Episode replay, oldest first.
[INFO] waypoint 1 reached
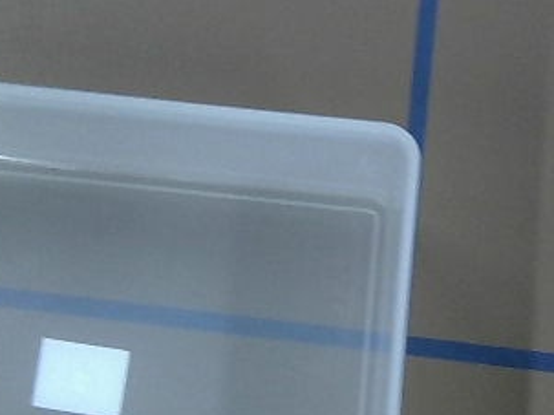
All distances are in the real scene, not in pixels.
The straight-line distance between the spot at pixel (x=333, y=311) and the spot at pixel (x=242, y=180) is 0.084 metres.
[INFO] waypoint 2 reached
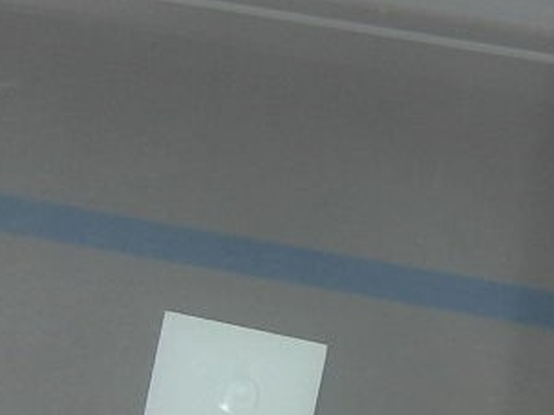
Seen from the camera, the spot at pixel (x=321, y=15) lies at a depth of 0.231 metres.
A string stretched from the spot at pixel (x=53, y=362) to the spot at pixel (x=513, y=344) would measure 0.123 metres.
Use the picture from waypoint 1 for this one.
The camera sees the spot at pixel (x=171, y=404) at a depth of 0.435 metres.
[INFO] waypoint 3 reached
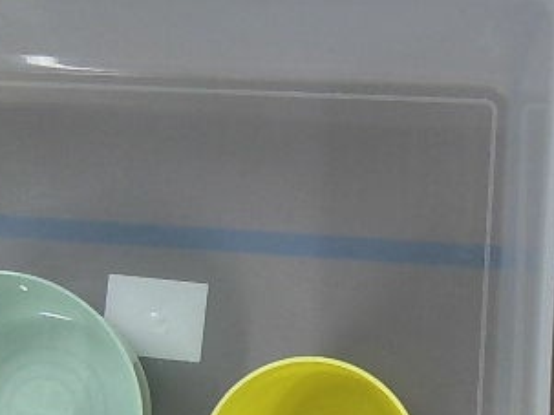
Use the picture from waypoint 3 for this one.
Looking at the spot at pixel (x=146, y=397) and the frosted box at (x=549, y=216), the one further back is the spot at pixel (x=146, y=397).
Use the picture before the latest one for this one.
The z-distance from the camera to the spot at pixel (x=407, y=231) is 0.224 metres.
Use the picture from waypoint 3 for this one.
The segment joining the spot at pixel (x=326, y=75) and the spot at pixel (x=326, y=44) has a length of 0.033 metres.
